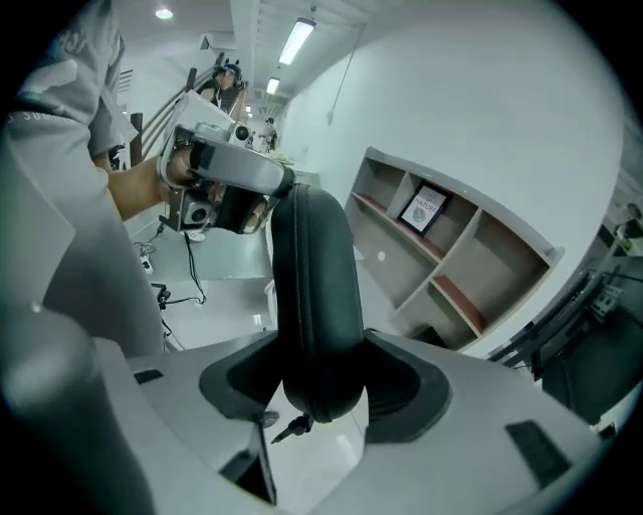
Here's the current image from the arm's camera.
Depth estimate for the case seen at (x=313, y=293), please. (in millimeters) 88
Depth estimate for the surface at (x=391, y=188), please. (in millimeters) 715
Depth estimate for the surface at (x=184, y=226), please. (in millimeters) 132
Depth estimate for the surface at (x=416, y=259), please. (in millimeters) 625
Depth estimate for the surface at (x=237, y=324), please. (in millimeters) 1080
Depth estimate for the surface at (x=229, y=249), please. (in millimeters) 1175
